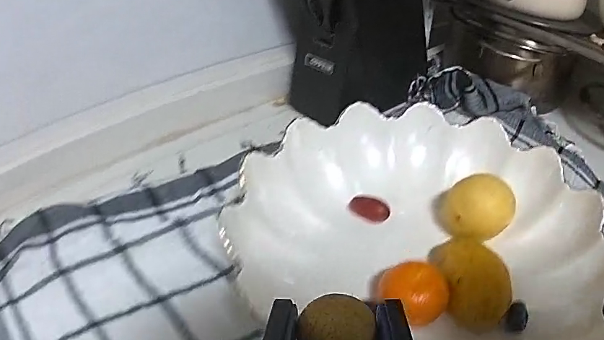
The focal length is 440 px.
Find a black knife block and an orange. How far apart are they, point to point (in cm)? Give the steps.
Black knife block: at (371, 55), depth ≈ 45.7 cm
Orange: at (419, 284), depth ≈ 27.7 cm
Difference in the image plane ≈ 20.8 cm
Depth difference = 45.7 - 27.7 = 18.0 cm
Total distance = √(difference in the image plane² + depth difference²) = √(20.8² + 18.0²) = 27.5 cm
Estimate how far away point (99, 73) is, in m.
0.382
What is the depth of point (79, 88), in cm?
37.5
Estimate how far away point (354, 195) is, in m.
0.384
